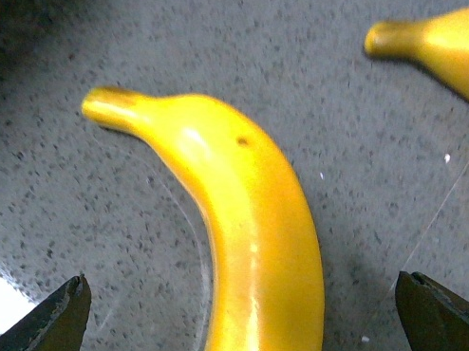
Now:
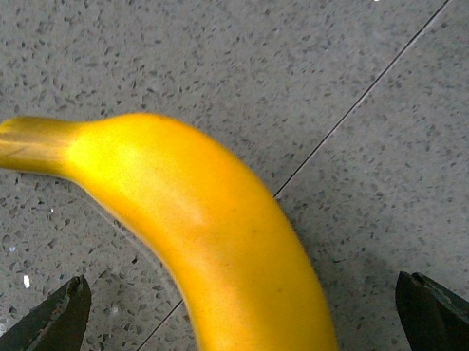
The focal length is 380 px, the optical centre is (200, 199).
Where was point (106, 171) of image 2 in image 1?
[465, 36]
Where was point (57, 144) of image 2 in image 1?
[416, 31]
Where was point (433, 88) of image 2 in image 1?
out of view
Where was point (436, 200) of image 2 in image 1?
out of view
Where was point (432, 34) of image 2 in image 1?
out of view
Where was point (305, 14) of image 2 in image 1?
out of view
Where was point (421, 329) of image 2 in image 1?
on the gripper
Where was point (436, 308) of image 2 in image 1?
on the gripper
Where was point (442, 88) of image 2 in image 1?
out of view
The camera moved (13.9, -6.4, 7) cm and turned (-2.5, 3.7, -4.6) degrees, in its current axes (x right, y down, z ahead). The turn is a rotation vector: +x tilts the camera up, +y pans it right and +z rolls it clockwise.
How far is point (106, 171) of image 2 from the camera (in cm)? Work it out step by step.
Same point in image 1: (465, 36)
Lens distortion: small
Without the rotation = (465, 36) rotated by (2.5, -3.7, 4.6) degrees = (447, 44)
Parallax in x = 447 - 106 = 341 px
Pixels from centre = 447 - 200 = 247 px
Depth = (focal length * move right - pixels from centre * move ahead) / parallax = (380 * 13.9 - 247 * 7) / 341 = (5282 - 1729) / 341 = 3553 / 341 = 10.4 cm
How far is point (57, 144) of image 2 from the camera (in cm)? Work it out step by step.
Same point in image 1: (416, 31)
Lens distortion: small
Without the rotation = (416, 31) rotated by (2.5, -3.7, 4.6) degrees = (401, 34)
Parallax in x = 401 - 57 = 344 px
Pixels from centre = 401 - 200 = 201 px
Depth = (focal length * move right - pixels from centre * move ahead) / parallax = (380 * 13.9 - 201 * 7) / 344 = (5282 - 1407) / 344 = 3875 / 344 = 11.3 cm
